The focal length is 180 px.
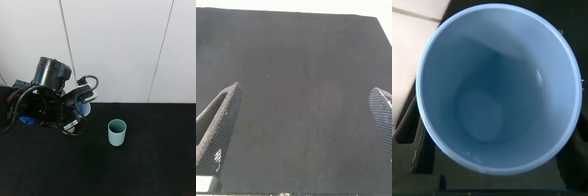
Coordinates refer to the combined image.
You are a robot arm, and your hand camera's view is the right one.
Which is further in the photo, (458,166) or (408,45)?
(458,166)

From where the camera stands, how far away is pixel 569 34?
268mm

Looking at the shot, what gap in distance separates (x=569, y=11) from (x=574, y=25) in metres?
0.022

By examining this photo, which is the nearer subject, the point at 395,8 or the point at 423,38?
the point at 395,8

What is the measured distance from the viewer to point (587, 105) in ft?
0.882

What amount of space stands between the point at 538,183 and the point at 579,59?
0.225m

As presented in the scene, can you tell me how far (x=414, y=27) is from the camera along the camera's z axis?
1.195ft

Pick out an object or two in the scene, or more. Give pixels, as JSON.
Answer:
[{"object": "light blue cup", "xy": [499, 86]}]

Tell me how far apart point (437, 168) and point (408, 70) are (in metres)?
0.283

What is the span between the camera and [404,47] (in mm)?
386

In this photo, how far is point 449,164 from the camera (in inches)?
17.92

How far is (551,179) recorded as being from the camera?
31.5 centimetres

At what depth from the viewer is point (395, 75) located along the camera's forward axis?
427 mm

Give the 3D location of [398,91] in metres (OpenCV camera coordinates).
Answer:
(-0.260, -0.018, 0.479)

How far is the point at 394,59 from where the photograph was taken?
1.275ft

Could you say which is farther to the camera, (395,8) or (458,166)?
(458,166)

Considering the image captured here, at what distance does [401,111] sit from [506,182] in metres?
0.397

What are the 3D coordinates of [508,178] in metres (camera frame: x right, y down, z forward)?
(0.038, 0.164, 0.363)
